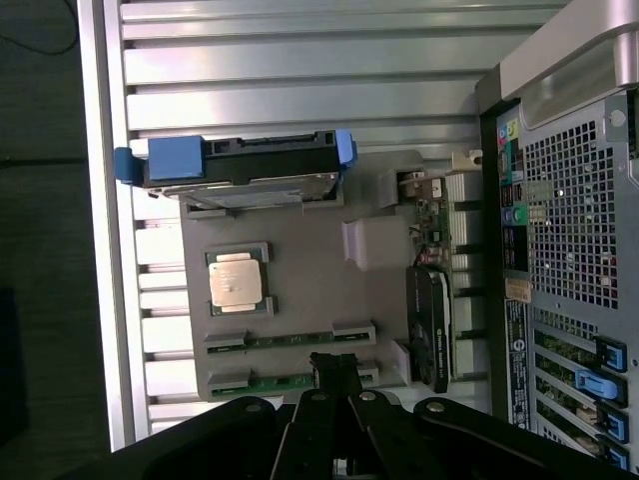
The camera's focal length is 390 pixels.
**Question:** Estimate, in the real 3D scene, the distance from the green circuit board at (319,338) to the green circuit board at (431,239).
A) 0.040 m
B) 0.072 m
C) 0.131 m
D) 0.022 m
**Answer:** C

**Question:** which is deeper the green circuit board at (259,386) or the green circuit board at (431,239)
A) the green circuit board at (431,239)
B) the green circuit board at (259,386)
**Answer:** B

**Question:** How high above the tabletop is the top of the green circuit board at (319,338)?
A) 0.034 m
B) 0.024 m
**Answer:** B

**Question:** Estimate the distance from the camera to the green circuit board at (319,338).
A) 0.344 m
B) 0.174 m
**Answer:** A

